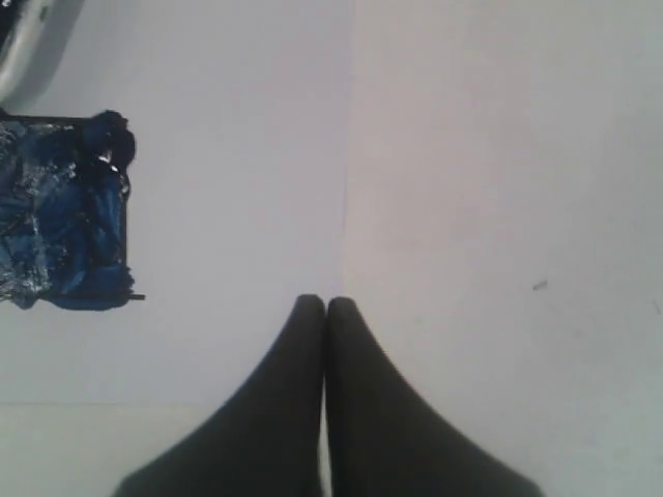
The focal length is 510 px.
estimated depth of point 46,223:
242mm
point 46,223 to point 199,141 dist:
81mm
distance point 612,23 to point 82,109:
255mm
est. distance point 230,164 to point 116,467:
159mm
